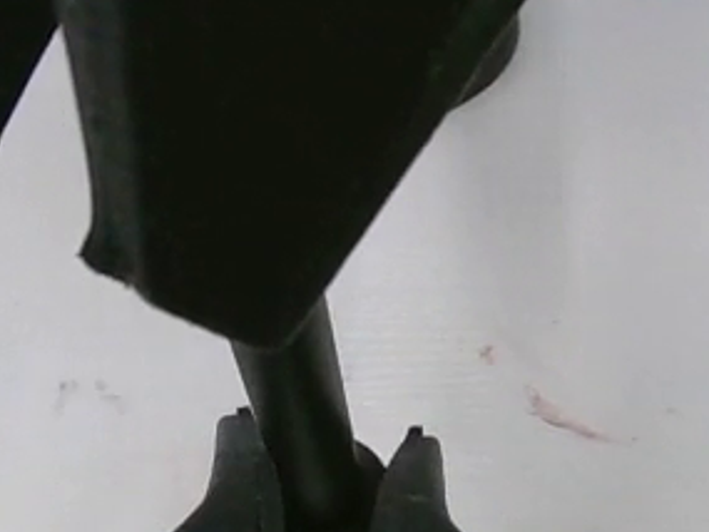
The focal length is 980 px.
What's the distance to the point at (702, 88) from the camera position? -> 39.2 cm
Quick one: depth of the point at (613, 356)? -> 31.9 cm
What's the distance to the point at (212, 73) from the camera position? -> 5.8 cm
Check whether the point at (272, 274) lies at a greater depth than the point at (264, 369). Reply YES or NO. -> NO
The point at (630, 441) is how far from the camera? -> 29.9 cm
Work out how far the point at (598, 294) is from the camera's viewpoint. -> 33.6 cm
